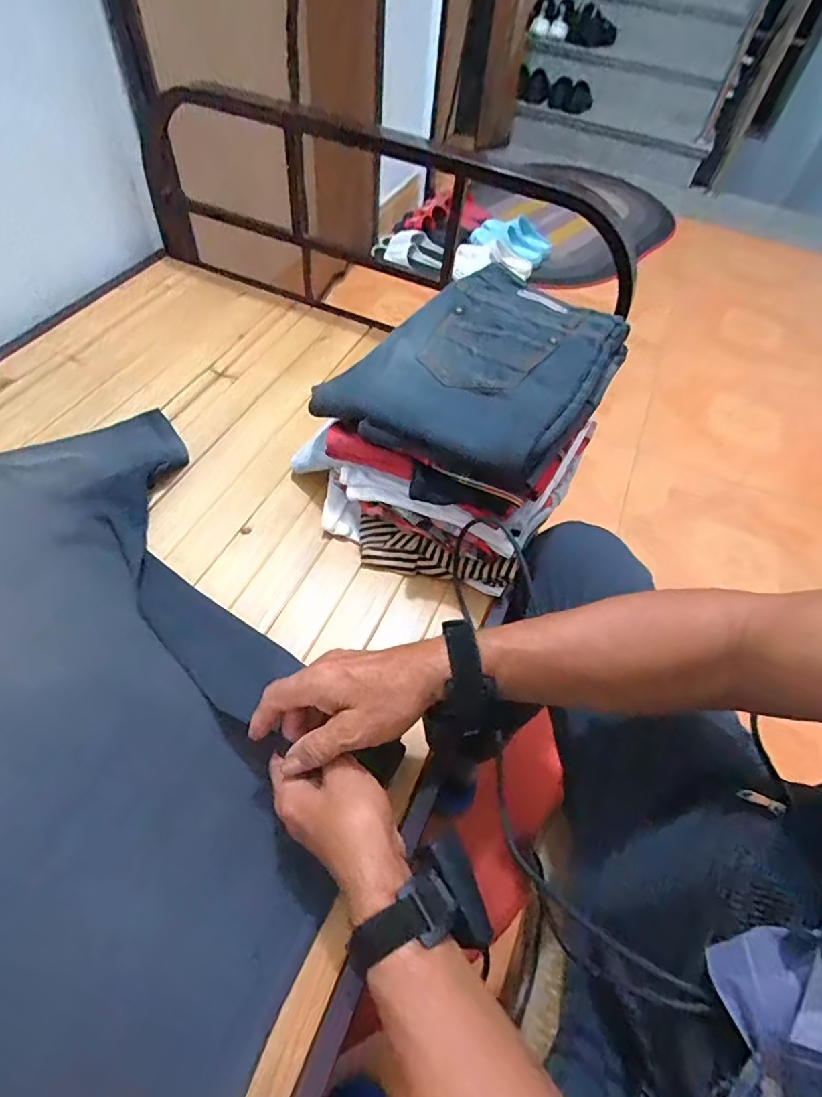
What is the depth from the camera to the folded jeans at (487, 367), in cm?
58.6
